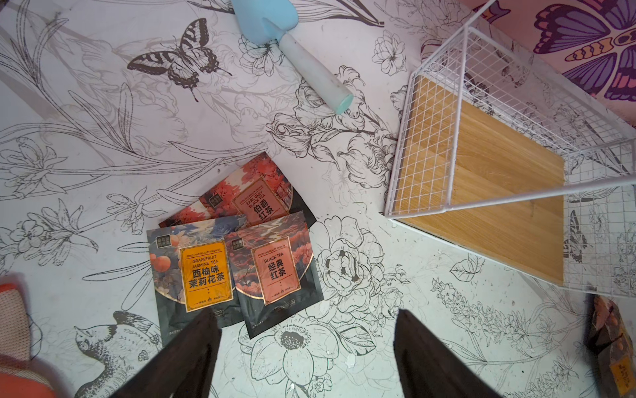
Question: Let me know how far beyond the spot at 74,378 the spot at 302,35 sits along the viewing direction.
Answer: I'd say 10.7 centimetres.

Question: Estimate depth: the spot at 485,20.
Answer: The depth is 38.6 centimetres.

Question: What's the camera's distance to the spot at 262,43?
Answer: That's 24.9 centimetres.

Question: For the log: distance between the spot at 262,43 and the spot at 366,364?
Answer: About 34.4 centimetres apart.

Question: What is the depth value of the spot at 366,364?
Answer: Somewhere near 23.2 centimetres.

